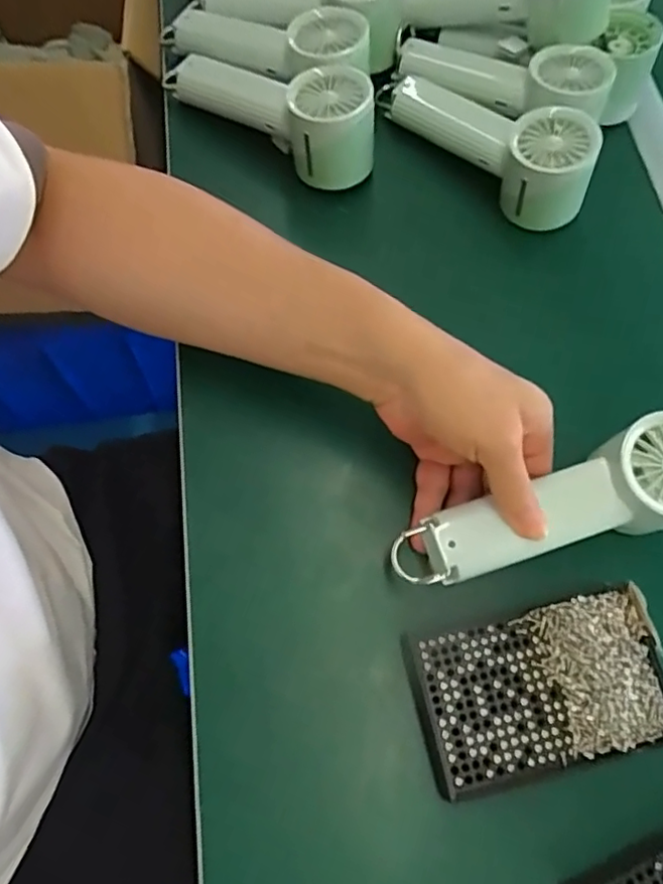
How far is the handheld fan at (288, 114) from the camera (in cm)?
47.0
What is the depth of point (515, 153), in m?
0.448
